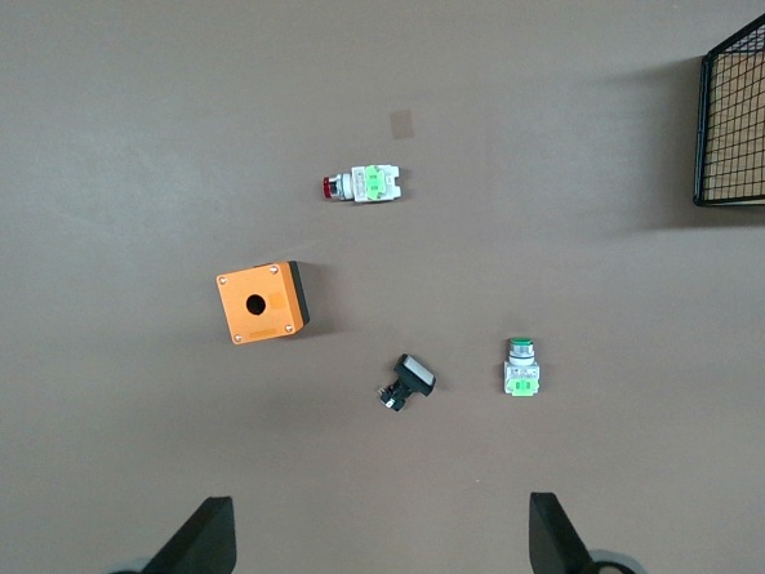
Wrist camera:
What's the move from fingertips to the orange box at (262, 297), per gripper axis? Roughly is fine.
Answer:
left 15 cm, up 5 cm, forward 37 cm
